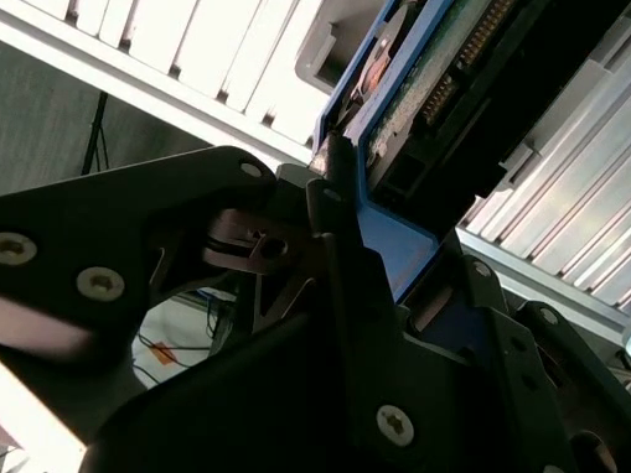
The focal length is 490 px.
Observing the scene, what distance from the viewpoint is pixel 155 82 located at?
38.6 cm

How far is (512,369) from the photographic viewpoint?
86 mm

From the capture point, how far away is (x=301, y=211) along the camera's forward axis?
11.5cm

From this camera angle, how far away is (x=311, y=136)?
40.3 centimetres

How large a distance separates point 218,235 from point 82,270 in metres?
0.038

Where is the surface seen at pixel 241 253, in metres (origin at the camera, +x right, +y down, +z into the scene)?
(-0.017, 0.004, 0.112)

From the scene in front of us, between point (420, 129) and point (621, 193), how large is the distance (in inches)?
14.98

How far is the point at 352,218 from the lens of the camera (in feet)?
0.360

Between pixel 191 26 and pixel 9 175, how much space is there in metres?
1.275

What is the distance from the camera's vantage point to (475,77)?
11.5 cm

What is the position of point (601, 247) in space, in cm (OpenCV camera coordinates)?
(27.1, 1.0, 44.7)

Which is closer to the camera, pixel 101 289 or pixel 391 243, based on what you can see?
pixel 101 289

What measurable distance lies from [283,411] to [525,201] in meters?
0.409

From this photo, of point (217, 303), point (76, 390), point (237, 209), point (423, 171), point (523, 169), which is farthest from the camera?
point (217, 303)

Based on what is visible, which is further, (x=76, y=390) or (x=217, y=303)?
(x=217, y=303)

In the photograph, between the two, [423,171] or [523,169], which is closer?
[423,171]

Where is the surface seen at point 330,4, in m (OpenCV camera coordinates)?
(0.011, -0.166, 0.344)

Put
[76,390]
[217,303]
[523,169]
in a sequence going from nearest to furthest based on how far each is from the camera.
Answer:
1. [76,390]
2. [523,169]
3. [217,303]

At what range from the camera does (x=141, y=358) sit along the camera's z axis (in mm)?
1542

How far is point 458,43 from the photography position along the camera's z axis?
11.9cm

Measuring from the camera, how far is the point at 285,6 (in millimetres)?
350

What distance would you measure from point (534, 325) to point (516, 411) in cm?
4.6

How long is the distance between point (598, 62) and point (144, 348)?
1.458 metres
